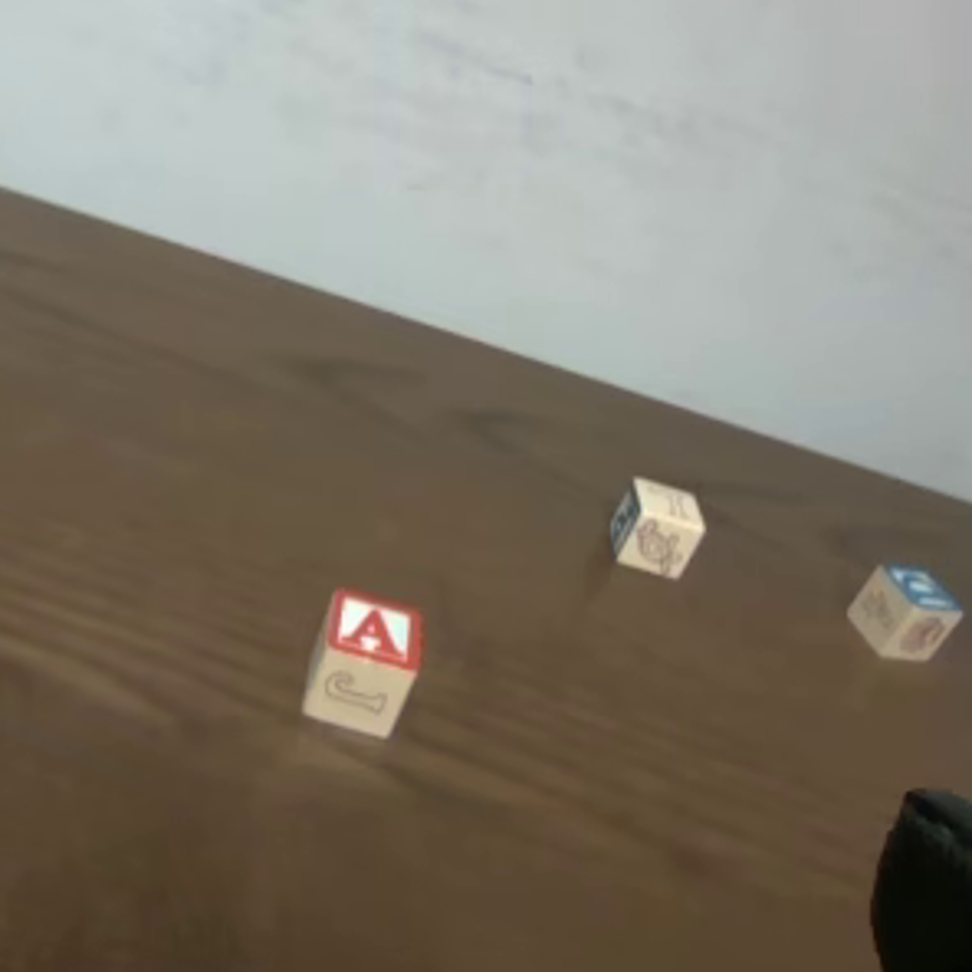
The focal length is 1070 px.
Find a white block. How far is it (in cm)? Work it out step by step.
Position in the image: (655, 530)
Opposite edges: (614, 514), (698, 542)
Size in pixels = √((698 − 614)² + (542 − 514)²) = 89 px
True size ≈ 3.8 cm
Depth = focal length × true size ÷ size in pixels = 1070 × 3.8 ÷ 89 = 45.7 cm
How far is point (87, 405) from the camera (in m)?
0.444
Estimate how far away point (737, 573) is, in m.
0.495
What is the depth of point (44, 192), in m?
0.627
